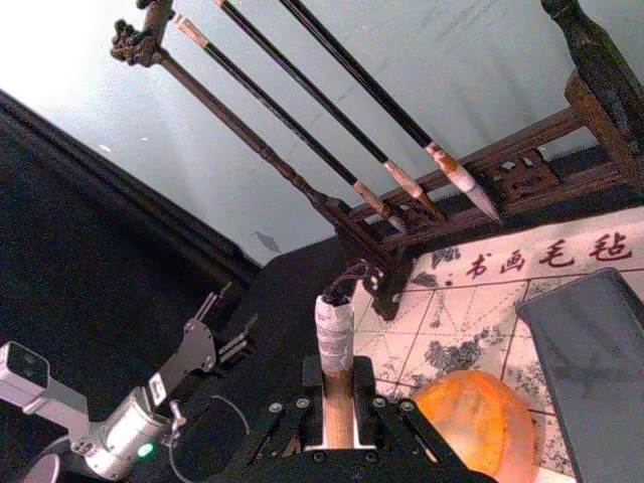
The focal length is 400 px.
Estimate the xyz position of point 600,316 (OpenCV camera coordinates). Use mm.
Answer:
(126, 33, 176)

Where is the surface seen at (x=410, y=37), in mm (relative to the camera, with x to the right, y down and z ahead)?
(79, -179, 345)

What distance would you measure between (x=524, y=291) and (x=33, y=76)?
0.891 m

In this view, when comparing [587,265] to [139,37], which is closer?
[587,265]

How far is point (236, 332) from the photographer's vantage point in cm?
80.4

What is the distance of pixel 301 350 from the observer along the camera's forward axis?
1.738 feet

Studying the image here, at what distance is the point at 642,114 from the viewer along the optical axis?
19.4 cm

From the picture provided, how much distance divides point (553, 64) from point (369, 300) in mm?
291

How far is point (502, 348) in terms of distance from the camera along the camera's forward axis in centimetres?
28.2

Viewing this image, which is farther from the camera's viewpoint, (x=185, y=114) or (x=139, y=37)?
(x=185, y=114)

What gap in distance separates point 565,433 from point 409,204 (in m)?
0.211

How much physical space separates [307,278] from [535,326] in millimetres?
503

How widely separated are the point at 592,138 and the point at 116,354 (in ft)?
3.012

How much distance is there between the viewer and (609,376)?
0.520 feet

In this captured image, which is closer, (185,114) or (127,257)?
(185,114)

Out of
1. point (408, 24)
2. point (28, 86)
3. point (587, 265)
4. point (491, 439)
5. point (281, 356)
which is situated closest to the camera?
point (491, 439)

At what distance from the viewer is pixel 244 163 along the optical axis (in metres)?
0.651

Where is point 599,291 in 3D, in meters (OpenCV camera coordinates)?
(0.130, 0.023, 0.183)

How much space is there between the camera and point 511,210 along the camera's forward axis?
28.4cm

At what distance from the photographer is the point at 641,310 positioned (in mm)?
192

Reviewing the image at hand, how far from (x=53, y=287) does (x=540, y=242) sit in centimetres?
90.2

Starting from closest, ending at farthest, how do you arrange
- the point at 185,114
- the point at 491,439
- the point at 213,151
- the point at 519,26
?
the point at 491,439
the point at 519,26
the point at 185,114
the point at 213,151

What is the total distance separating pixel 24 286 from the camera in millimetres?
804
